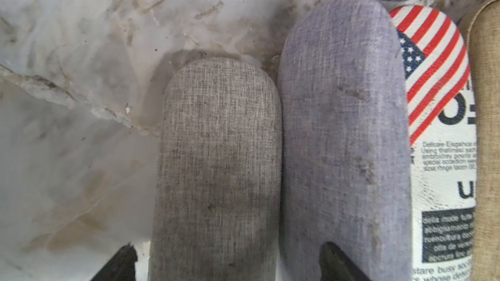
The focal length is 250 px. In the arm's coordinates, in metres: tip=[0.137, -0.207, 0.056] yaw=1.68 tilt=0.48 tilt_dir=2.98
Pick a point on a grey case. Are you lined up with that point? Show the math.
Grey case: at (217, 174)
Spot straight below the gripper: (223, 245)
Error right in the image ≈ -0.003 m
Error up in the image ≈ 0.026 m
Image right, in the arm's axes = (cos(yaw), sin(yaw)) = (cos(1.68), sin(1.68)) = (-0.109, 0.994)
Image up, in the arm's axes = (-sin(yaw), cos(yaw)) = (-0.994, -0.109)
Move = error right × image right + error up × image up = -0.003 × (-0.109, 0.994) + 0.026 × (-0.994, -0.109) = (-0.026, -0.006) m
Goal = tip + move = (0.137, -0.207) + (-0.026, -0.006) = (0.111, -0.213) m
Distance to move = √((-0.026)² + (-0.006)²) = 0.027 m
Lined up (within 0.02 m)? 0.027 ≥ 0.02, so no
